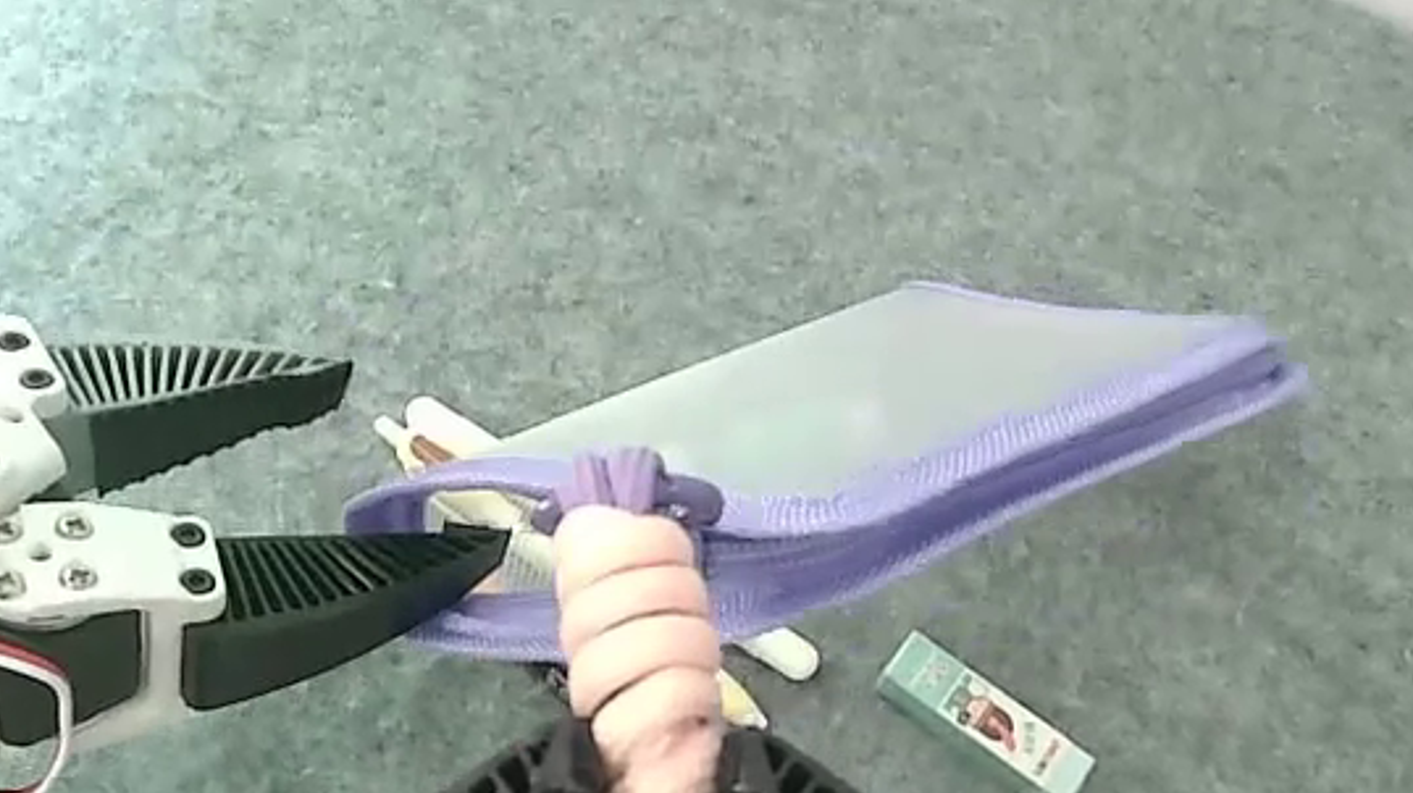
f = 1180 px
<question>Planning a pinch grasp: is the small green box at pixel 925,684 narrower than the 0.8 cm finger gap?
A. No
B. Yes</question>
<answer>A</answer>
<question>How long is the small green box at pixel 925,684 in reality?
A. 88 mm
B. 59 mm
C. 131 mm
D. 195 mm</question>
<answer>B</answer>
